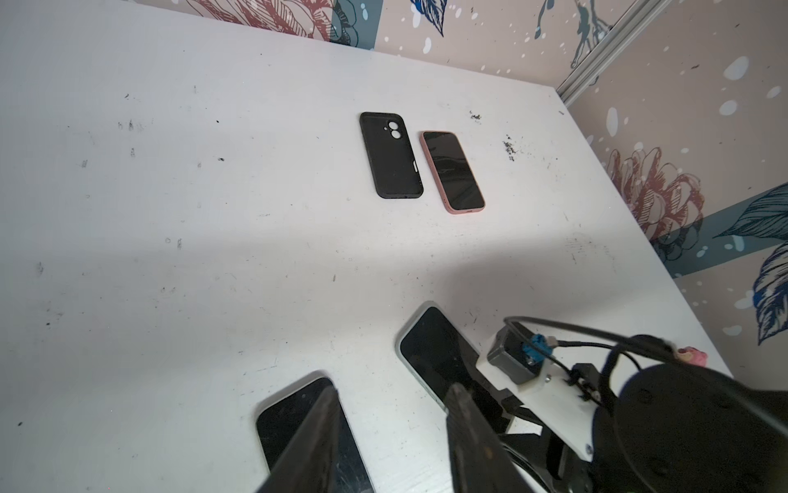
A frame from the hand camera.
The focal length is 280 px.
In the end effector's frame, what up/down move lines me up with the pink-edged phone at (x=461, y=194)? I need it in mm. You'd move 48 mm down.
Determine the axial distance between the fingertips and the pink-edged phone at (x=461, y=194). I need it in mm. Approximately 360 mm.
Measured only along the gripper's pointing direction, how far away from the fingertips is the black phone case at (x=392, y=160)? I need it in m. That'd be 0.369 m.
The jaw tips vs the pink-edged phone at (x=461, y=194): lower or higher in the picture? In the picture, the jaw tips appear lower than the pink-edged phone at (x=461, y=194).
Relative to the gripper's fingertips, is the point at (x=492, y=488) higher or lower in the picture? The point at (x=492, y=488) is lower in the picture.
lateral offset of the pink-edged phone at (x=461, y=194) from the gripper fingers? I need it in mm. Maybe 114 mm to the right.
